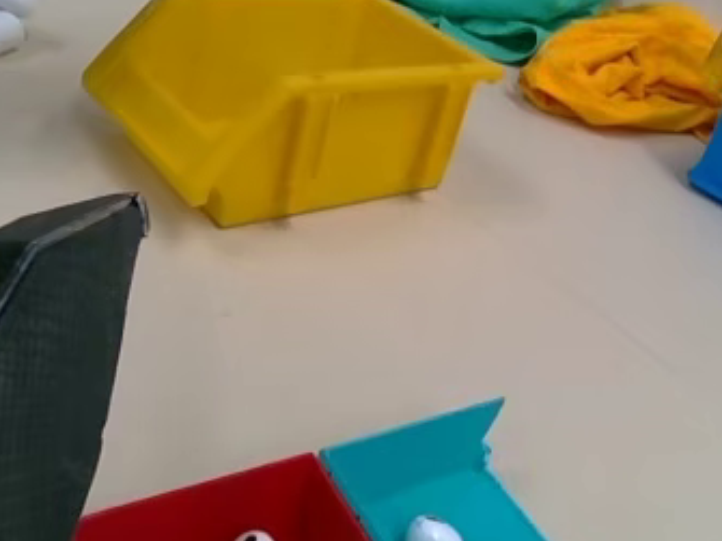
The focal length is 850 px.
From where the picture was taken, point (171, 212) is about 41 cm away.
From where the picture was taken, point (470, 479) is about 30 cm away.
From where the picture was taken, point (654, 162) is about 60 cm away.
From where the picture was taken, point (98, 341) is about 9 cm away.
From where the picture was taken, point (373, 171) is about 44 cm away.
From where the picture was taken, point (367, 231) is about 43 cm away.
